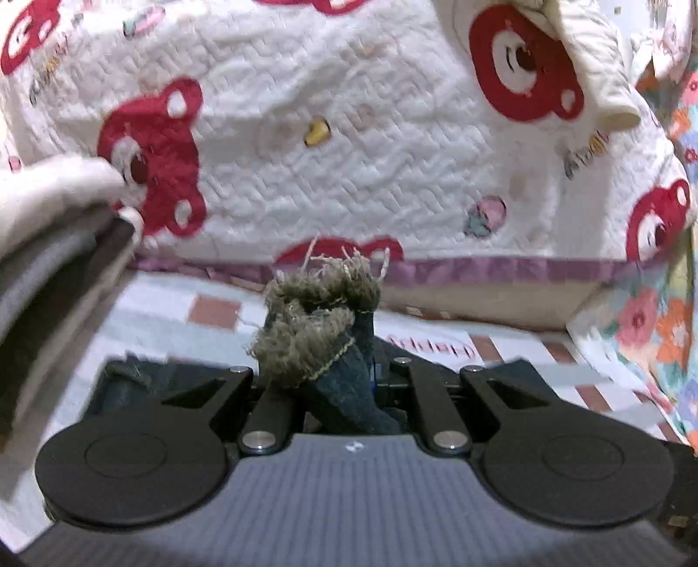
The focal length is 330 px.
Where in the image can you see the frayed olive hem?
(320, 331)

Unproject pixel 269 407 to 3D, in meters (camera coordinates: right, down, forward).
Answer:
(-0.020, 0.033, 0.076)

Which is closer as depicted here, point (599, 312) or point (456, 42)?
point (456, 42)

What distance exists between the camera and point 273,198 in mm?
444

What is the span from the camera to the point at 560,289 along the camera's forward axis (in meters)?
0.534

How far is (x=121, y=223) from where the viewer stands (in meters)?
0.356

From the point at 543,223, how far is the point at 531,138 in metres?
0.143

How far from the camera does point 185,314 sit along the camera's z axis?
0.398m

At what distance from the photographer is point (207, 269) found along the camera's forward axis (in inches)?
18.84

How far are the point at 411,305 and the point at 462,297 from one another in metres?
0.091

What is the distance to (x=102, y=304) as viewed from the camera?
1.163 ft

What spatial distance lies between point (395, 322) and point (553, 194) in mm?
338

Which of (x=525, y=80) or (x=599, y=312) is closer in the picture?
(x=525, y=80)

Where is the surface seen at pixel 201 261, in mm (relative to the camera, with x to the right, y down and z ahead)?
(-227, -22, 473)

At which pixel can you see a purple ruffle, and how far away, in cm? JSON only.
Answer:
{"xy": [465, 272], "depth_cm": 50.2}

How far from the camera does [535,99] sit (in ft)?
1.275

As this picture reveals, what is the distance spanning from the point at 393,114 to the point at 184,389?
1.375 ft

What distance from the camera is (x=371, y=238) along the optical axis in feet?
1.555
